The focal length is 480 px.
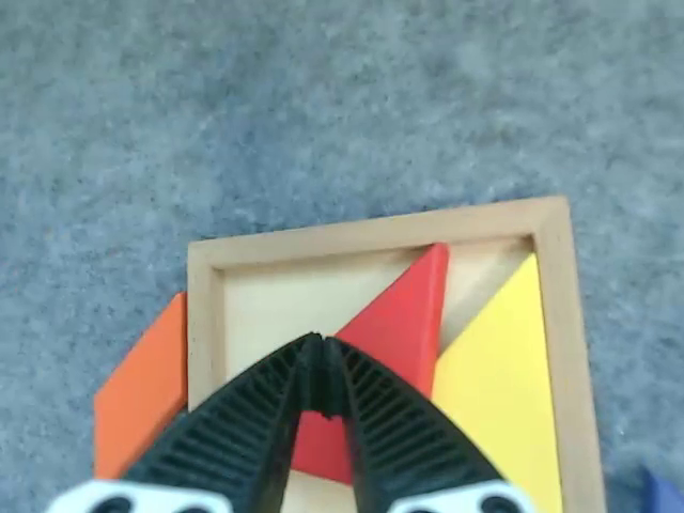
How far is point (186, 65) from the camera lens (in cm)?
18.7

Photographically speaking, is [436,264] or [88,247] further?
[88,247]

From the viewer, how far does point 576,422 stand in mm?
128

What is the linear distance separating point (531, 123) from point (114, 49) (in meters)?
0.17

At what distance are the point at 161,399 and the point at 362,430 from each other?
3.86 inches

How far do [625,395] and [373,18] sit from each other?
0.464 feet

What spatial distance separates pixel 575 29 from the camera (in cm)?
14.6

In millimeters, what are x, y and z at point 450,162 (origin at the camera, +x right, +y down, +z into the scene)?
(30, -30, 152)

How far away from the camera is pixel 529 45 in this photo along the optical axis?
15.0cm

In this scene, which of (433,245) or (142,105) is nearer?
(433,245)

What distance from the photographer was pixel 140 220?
184 millimetres

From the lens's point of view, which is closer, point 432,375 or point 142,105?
point 432,375

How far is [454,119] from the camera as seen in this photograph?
154mm

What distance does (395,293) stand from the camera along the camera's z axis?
141mm

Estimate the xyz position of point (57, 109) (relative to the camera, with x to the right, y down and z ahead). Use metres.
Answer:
(-0.126, -0.062, 0.204)

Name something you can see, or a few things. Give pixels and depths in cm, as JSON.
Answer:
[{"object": "red triangle", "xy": [402, 310], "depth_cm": 13.9}, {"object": "yellow triangle", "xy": [496, 385], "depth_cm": 13.5}]

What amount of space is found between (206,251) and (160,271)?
26mm

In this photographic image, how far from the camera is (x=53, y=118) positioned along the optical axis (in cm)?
20.4
